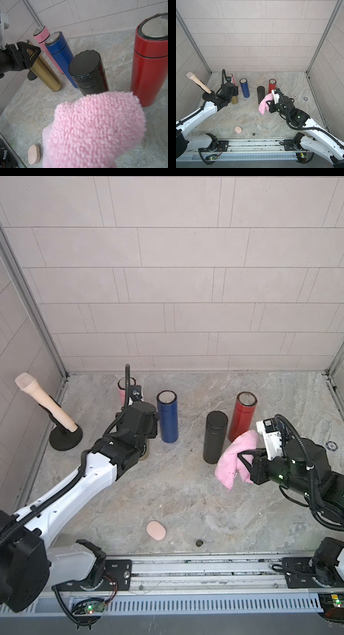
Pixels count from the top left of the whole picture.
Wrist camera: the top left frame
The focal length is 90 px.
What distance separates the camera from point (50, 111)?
42.9 centimetres

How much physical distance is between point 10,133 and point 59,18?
0.704 meters

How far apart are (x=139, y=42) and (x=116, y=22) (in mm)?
432

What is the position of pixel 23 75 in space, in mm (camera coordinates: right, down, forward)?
(-490, -63, 714)

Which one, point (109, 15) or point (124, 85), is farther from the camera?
point (109, 15)

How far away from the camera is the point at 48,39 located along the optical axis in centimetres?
29.4

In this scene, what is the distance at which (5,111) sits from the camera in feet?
1.819

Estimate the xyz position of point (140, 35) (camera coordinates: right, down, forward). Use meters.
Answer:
(0.088, -0.072, 0.168)

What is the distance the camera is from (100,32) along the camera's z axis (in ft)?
1.959

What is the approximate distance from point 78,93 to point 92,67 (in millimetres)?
274

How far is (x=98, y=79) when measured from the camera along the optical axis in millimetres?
181

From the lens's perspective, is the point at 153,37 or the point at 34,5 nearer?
the point at 153,37

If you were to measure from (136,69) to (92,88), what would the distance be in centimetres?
10.3

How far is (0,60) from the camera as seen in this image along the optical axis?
22.4cm

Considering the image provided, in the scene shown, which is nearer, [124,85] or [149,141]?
[149,141]

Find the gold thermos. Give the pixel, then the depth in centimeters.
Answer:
(45, 72), 36.2 centimeters

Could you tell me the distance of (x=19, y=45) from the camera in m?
0.259

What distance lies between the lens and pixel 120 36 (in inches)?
21.16
